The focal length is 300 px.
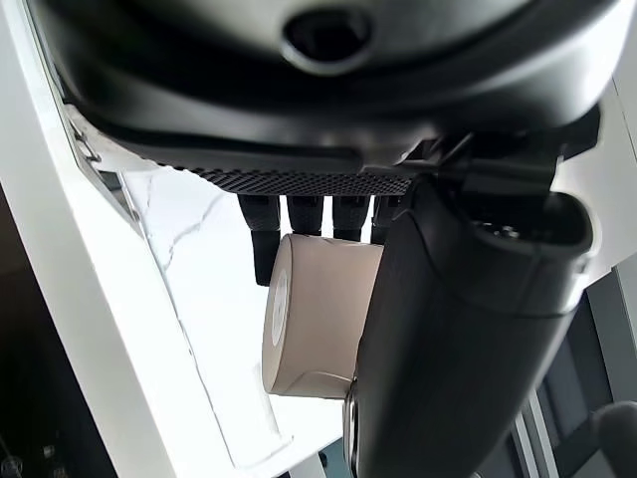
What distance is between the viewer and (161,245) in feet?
2.340

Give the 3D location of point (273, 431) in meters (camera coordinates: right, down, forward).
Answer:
(-0.153, 0.462, 0.778)

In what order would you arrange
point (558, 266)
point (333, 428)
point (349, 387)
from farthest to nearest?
1. point (333, 428)
2. point (349, 387)
3. point (558, 266)

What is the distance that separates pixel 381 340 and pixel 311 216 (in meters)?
0.077

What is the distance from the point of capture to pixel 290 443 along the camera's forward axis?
2.603 ft

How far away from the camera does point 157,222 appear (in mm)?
714

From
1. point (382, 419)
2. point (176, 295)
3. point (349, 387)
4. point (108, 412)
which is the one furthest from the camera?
point (176, 295)

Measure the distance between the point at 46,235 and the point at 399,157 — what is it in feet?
0.909

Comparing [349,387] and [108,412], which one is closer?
[349,387]

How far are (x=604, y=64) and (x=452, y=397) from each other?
0.066m

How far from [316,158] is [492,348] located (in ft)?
0.171

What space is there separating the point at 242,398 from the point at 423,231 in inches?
32.36

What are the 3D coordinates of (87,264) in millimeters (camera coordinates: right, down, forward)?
(-188, 10, 232)

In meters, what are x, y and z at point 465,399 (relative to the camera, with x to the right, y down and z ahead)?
(0.029, 0.033, 0.067)

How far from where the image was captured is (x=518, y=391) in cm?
6.3

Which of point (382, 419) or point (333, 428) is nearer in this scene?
point (382, 419)

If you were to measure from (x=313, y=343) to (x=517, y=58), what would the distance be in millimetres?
109

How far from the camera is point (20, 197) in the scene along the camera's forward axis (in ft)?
0.723

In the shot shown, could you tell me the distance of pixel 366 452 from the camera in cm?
8.3

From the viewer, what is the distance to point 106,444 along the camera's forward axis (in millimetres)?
226

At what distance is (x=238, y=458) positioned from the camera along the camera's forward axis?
29.02 inches

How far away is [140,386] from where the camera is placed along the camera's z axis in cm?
23.9
